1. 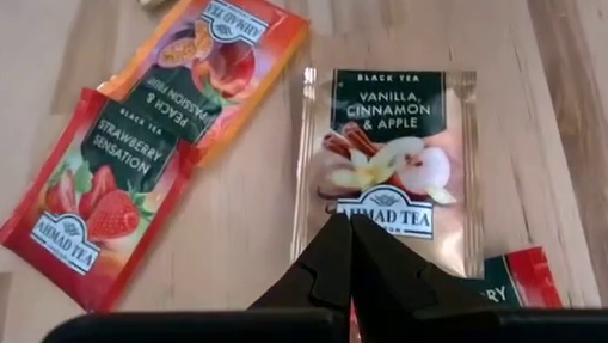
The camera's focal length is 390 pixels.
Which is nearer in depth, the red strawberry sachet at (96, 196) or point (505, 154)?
Point (505, 154)

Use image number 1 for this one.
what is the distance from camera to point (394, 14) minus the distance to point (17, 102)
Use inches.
Around -1.2 inches

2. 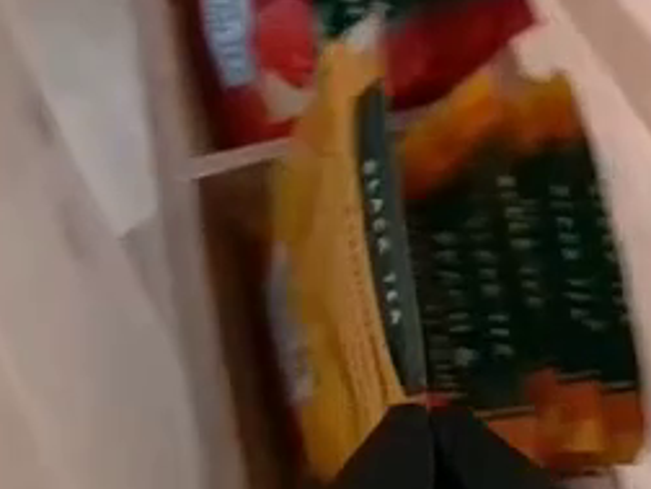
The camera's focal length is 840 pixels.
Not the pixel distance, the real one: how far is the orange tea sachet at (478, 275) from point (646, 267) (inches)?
Around 3.2 inches

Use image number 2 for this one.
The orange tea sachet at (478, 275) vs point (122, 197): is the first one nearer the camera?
Yes

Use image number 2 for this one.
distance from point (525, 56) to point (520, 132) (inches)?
Around 3.2 inches

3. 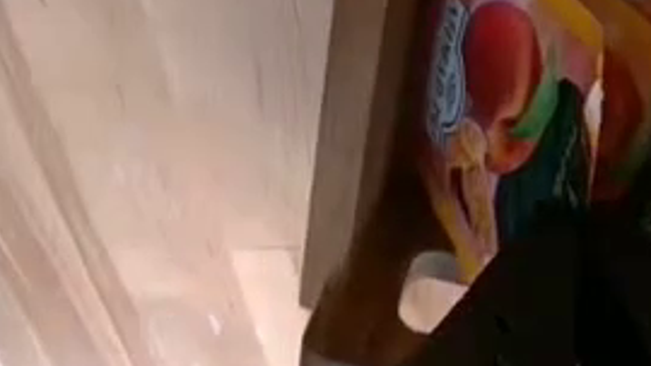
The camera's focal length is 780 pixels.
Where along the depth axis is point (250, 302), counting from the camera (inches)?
Around 9.2 inches

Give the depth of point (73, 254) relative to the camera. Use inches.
Around 9.4 inches

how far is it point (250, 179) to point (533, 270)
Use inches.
Around 5.2 inches

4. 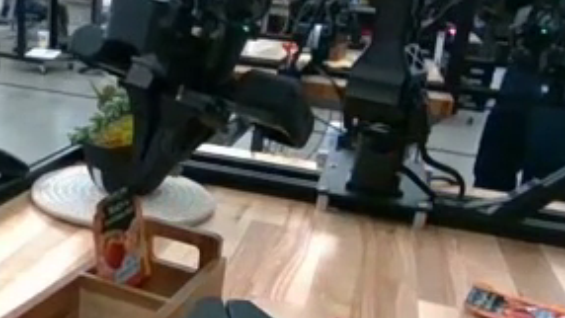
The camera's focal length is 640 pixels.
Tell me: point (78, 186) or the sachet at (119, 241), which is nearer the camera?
The sachet at (119, 241)

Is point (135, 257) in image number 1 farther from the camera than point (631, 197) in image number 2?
No

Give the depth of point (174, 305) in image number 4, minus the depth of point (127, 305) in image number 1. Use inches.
9.3 inches

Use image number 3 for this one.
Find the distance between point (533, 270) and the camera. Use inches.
Around 3.1 inches

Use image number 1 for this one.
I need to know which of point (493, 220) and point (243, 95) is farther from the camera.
Point (243, 95)

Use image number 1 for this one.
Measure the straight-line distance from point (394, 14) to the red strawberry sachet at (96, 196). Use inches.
Around 5.6 inches

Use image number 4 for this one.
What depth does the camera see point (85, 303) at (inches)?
Around 15.8 inches

